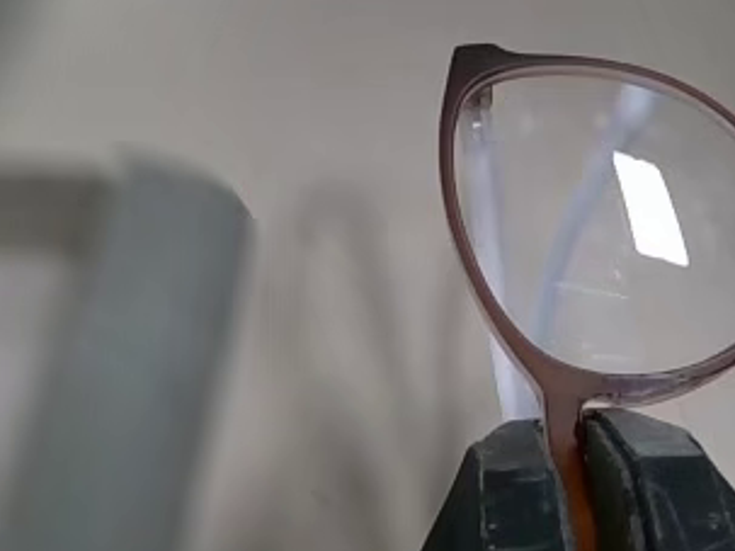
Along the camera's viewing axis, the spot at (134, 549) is 5.2 in out.
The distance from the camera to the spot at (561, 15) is 7.2 in.
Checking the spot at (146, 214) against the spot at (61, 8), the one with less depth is the spot at (146, 214).
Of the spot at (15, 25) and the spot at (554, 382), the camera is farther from the spot at (15, 25).
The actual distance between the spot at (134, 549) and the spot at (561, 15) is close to 4.8 in.
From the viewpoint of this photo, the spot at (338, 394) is 5.9 in away.
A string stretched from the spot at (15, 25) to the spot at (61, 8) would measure 0.4 in.
